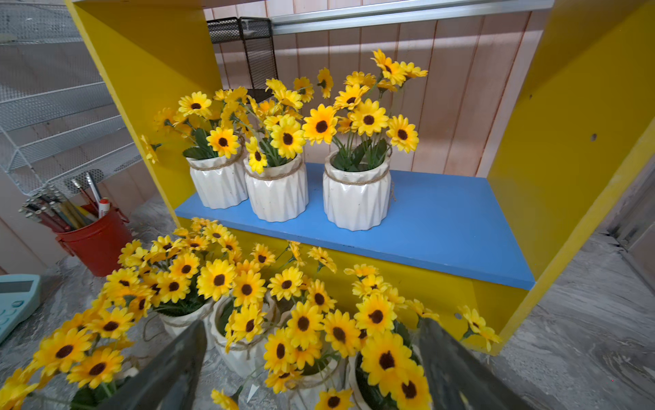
Give the lateral move that would center the gripper on the white ribbed sunflower pot at pixel 278,192. Use m. No need to be exact.

0.05 left

What does the arm have to do, in the gripper's frame, to bring its fingertips to the bloom at pixel 319,127? Use m. No need to be exact.

0.00 right, 0.05 up, 0.17 forward

how much further forward from the gripper tips to the white ribbed sunflower pot at pixel 278,192
Use m. No need to be exact.

0.23

